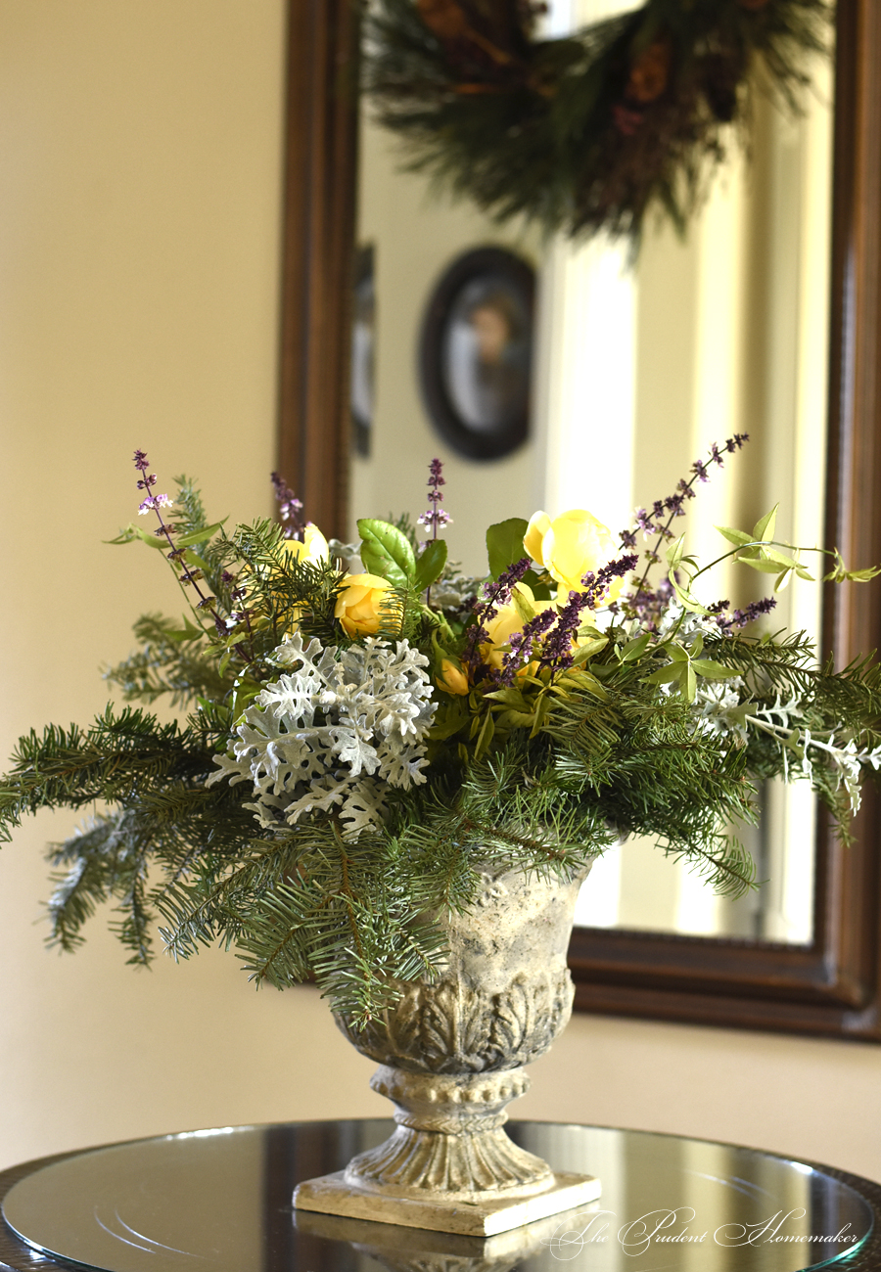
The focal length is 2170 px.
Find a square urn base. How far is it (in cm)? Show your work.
Location: (444, 1211)
Edge pixels: (295, 1203), (595, 1199)
Size in the image = sqrt((595 - 295)**2 + (1203 - 1199)**2) = 300 px
True size ~ 20.2 cm
Distance = focal length * true size / size in the image = 2170 * 20.2 / 300 = 146.1 cm
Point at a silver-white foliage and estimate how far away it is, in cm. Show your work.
Location: (334, 733)
Edge pixels: (247, 804), (428, 664)
Size in the image = sqrt((428 - 247)**2 + (804 - 664)**2) = 229 px
True size ~ 14.2 cm
Distance = focal length * true size / size in the image = 2170 * 14.2 / 229 = 134.6 cm
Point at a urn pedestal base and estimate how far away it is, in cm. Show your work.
Location: (447, 1161)
Edge pixels: (297, 1190), (597, 1179)
Size in the image = sqrt((597 - 297)**2 + (1190 - 1179)**2) = 300 px
True size ~ 20.2 cm
Distance = focal length * true size / size in the image = 2170 * 20.2 / 300 = 146.1 cm
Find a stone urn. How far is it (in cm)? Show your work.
Location: (467, 1072)
Edge pixels: (416, 1225), (533, 872)
Size in the image = sqrt((533 - 416)**2 + (1225 - 872)**2) = 372 px
True size ~ 24.8 cm
Distance = focal length * true size / size in the image = 2170 * 24.8 / 372 = 144.7 cm
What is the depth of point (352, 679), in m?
1.36
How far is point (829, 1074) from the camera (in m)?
2.11
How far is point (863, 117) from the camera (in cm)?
215.1
